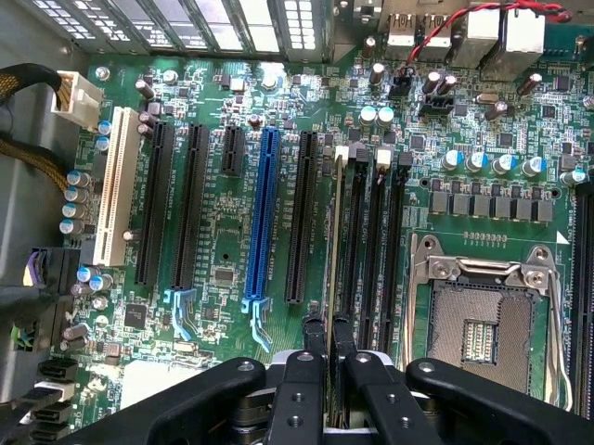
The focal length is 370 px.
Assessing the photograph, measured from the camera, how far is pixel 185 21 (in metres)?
0.181

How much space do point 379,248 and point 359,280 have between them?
0.063 ft

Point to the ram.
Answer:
[337, 232]

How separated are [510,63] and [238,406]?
0.194 meters

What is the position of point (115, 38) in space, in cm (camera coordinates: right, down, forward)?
(-10.0, -10.4, 19.9)

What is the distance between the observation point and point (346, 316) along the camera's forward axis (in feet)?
0.612

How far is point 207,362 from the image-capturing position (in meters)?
0.195

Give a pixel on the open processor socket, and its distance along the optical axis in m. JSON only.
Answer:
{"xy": [483, 325], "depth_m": 0.183}

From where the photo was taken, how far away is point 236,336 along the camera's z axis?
0.196m

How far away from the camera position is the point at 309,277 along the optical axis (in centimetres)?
19.4

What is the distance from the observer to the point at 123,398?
0.187 m

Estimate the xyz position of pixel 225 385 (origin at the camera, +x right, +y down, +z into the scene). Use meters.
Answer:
(-0.018, 0.039, 0.090)

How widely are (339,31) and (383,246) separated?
118mm

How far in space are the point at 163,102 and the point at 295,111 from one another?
77 millimetres

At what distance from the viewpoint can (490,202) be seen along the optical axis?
0.607 ft

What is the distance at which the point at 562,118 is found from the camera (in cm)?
19.0
